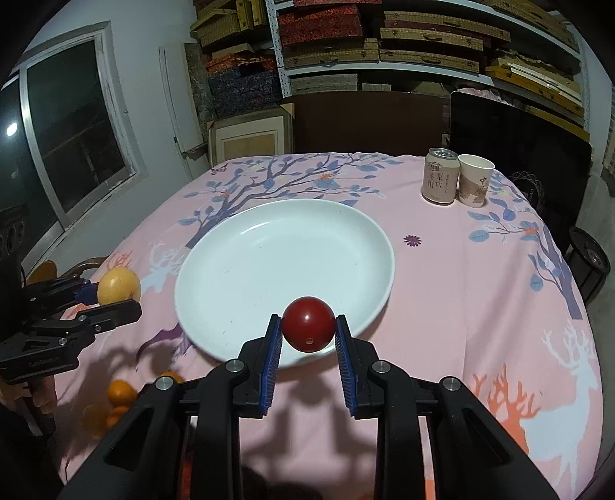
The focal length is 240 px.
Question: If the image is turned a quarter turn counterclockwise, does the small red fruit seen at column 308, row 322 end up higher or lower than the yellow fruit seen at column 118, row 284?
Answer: Higher

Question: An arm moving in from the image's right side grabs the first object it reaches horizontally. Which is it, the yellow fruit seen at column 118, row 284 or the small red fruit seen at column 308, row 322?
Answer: The small red fruit

